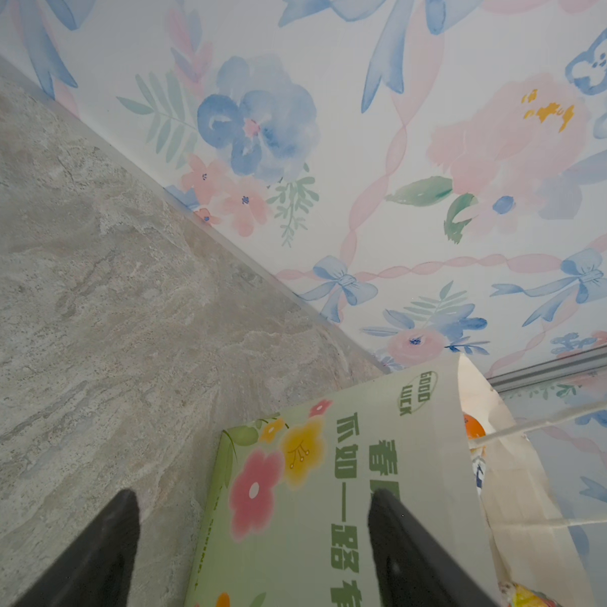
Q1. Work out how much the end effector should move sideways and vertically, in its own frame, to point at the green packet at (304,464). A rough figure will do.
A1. right 4 cm, down 12 cm

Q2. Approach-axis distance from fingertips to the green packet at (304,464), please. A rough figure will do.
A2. 12 cm

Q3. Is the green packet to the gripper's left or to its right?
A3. right

